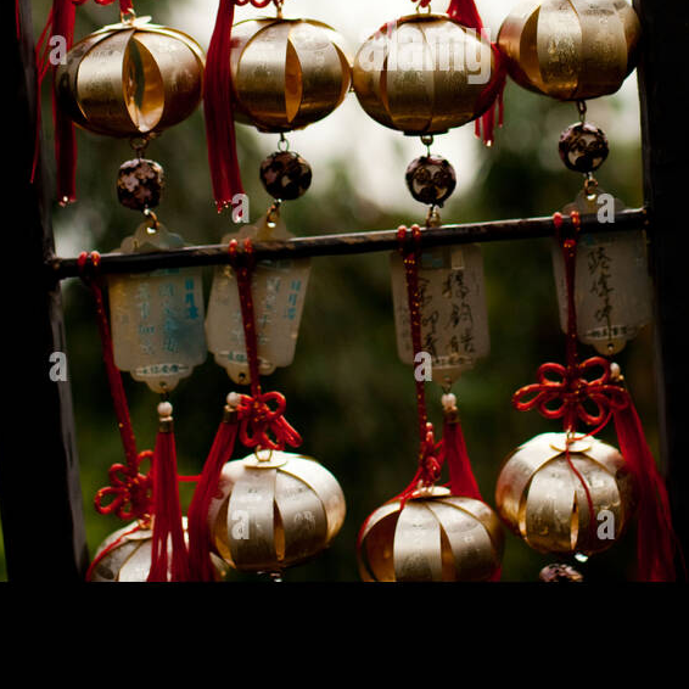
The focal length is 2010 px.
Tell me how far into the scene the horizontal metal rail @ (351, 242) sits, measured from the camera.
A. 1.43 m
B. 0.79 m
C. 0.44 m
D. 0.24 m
B

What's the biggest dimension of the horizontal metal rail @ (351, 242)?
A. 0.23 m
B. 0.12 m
A

